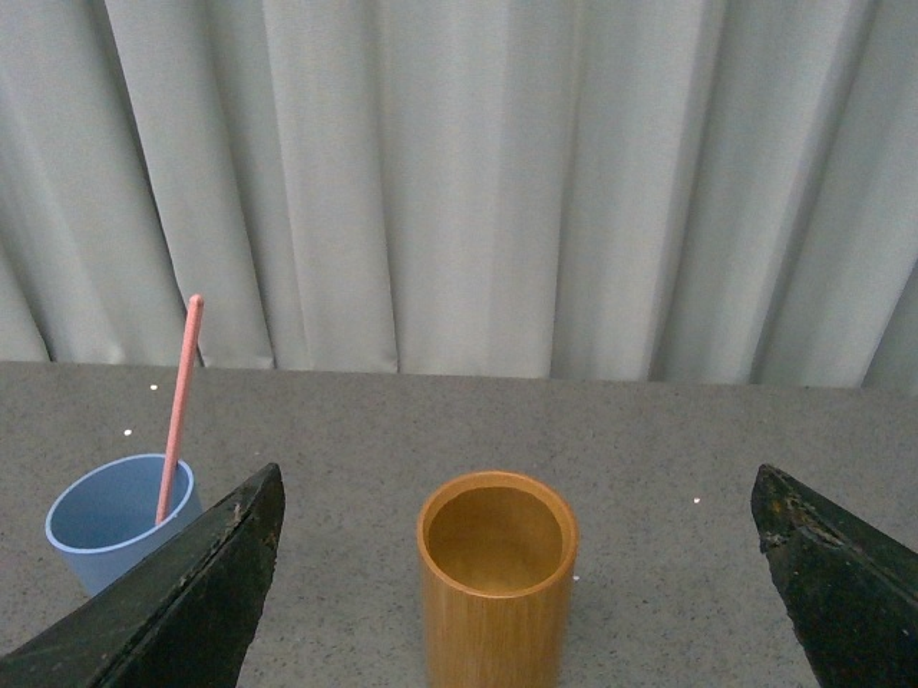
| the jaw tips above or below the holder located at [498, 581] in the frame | above |
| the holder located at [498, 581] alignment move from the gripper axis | 0.6 inches right, 8.9 inches down |
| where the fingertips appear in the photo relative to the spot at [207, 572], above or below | above |
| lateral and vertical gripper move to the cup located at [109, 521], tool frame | 9.4 inches left, 8.4 inches down |
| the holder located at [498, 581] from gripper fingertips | 10.8 inches |
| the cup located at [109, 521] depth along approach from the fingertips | 7.4 inches |
